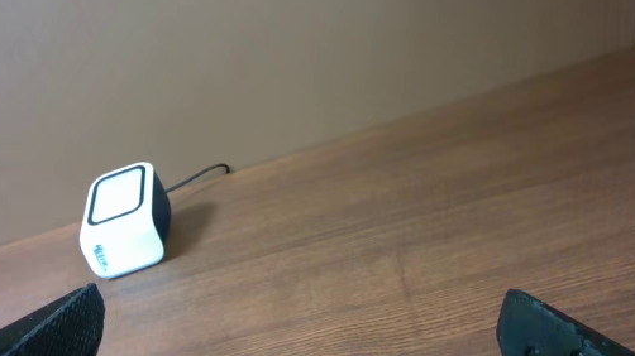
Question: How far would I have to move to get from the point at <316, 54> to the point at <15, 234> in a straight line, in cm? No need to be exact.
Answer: 57

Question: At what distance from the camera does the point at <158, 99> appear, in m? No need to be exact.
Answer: 0.58

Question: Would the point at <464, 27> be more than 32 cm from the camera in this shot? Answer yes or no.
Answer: yes

